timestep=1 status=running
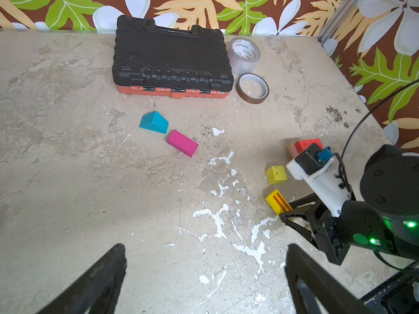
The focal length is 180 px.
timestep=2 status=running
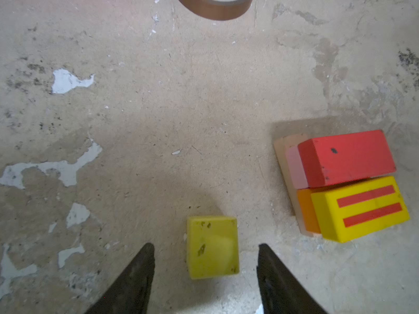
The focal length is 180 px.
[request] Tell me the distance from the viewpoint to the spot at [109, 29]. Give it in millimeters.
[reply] 155
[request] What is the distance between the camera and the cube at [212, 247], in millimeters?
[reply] 105
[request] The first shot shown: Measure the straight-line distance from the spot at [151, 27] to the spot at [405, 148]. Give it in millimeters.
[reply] 833
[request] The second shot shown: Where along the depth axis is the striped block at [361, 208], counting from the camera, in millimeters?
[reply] 112
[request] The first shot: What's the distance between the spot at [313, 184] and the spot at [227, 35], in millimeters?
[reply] 553
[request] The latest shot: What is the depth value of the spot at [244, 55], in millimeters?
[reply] 178
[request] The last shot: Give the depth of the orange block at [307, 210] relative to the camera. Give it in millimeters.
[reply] 129
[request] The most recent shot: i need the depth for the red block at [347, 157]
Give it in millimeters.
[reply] 118
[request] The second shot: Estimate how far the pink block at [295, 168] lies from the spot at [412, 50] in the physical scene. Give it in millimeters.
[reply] 262
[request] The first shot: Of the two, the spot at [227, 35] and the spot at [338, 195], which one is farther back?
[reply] spot at [227, 35]
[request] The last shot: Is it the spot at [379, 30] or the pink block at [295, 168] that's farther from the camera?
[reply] spot at [379, 30]
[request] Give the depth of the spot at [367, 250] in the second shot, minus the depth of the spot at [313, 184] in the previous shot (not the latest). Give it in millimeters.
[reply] -102
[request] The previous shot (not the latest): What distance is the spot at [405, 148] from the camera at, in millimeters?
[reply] 584
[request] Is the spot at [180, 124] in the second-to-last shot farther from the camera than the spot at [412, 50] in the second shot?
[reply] Yes
